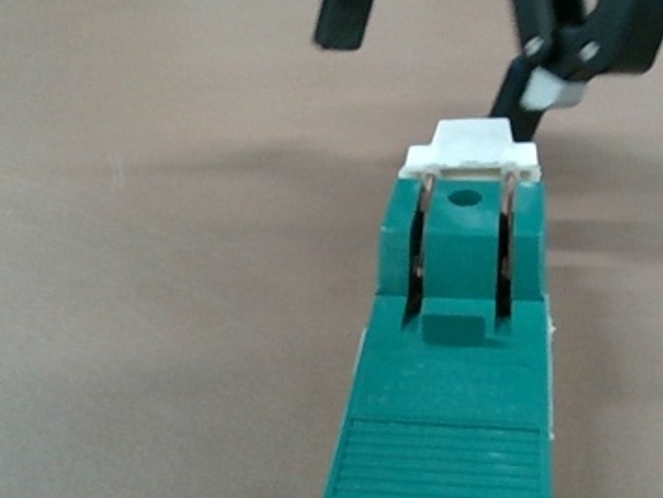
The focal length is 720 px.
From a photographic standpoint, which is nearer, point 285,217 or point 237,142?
point 285,217

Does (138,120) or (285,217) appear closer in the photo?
(285,217)

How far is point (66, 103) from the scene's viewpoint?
407 millimetres

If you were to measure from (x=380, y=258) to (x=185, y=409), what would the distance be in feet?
0.228

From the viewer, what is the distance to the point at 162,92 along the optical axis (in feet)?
1.341

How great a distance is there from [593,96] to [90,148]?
245mm

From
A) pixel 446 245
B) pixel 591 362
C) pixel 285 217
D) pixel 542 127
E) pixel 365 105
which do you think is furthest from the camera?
pixel 365 105

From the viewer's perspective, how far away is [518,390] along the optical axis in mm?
148

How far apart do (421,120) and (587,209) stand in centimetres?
10.9

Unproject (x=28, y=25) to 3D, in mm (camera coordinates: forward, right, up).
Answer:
(545, -210, 157)

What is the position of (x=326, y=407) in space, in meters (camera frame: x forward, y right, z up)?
(0.194, -0.001, -0.043)

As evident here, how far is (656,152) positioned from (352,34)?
0.456 ft

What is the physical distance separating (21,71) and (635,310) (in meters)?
0.389

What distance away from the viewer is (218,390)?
20.5cm

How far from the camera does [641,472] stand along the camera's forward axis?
162mm

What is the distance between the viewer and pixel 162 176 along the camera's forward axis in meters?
0.322

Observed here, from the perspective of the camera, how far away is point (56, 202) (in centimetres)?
31.1

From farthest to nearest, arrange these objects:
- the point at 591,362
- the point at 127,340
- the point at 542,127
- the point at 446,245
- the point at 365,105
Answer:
1. the point at 365,105
2. the point at 542,127
3. the point at 127,340
4. the point at 591,362
5. the point at 446,245

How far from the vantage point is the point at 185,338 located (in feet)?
0.743

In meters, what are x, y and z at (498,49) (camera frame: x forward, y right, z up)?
(0.425, 0.099, 0.118)

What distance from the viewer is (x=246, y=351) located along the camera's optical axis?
21.8 centimetres

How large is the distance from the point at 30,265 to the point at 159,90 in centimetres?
16.8

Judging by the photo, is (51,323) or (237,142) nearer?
(51,323)
